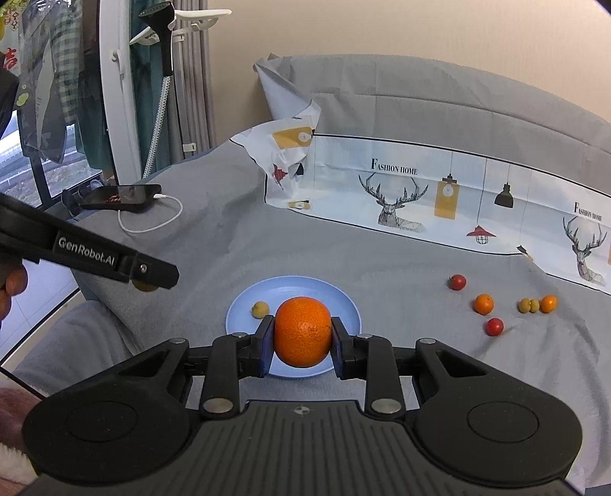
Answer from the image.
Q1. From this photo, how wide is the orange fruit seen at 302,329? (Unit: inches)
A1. 1 in

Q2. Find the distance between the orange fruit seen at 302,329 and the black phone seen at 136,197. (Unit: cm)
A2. 42 cm

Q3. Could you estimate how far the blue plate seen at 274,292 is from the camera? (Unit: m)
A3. 0.47 m

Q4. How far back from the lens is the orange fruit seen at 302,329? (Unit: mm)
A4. 119 mm

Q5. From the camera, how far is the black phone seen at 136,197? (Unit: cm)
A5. 41 cm

